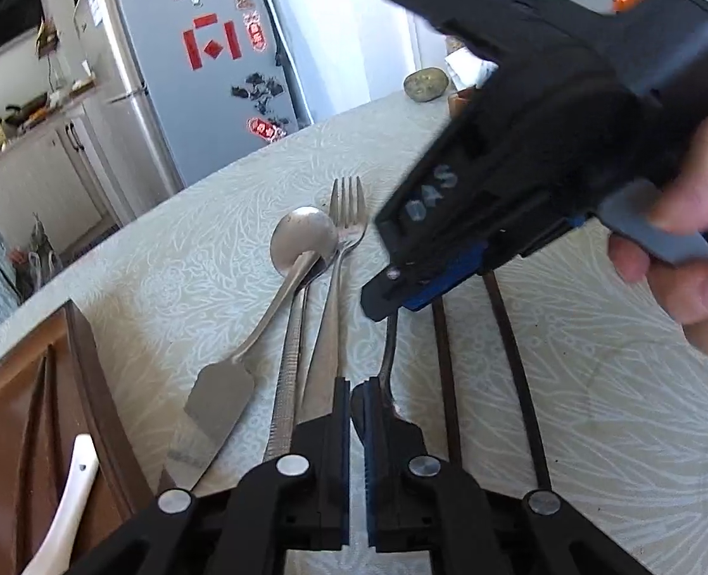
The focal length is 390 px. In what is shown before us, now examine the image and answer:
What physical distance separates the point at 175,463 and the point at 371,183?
0.837 ft

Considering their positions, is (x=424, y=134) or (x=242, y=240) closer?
(x=242, y=240)

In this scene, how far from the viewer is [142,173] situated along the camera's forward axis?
35.40 inches

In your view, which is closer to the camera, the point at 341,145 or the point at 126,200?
the point at 341,145

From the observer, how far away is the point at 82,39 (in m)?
0.676

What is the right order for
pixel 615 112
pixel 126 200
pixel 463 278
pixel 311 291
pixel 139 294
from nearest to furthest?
pixel 615 112 < pixel 463 278 < pixel 311 291 < pixel 139 294 < pixel 126 200

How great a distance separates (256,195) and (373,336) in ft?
0.706

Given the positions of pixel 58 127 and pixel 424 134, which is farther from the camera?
pixel 58 127

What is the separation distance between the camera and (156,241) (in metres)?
0.331

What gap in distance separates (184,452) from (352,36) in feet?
2.842

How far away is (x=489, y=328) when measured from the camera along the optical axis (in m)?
0.184

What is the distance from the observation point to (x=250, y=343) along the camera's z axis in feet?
0.671

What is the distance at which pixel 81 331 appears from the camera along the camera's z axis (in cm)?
22.5

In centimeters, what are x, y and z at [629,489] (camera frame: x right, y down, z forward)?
(10.7, 7.9, 10.8)

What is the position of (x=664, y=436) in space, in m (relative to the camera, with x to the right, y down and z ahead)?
(0.133, 0.064, 0.117)

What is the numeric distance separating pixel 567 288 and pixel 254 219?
0.242 m

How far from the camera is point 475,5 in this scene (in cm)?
8.7

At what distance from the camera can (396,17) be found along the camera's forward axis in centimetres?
77.5

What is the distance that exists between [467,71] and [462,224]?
39.4 centimetres

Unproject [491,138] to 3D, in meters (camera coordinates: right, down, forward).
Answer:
(0.031, -0.034, 0.079)

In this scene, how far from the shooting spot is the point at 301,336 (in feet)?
0.675

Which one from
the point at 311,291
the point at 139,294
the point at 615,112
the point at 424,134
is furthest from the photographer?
the point at 424,134

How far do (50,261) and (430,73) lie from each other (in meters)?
1.634
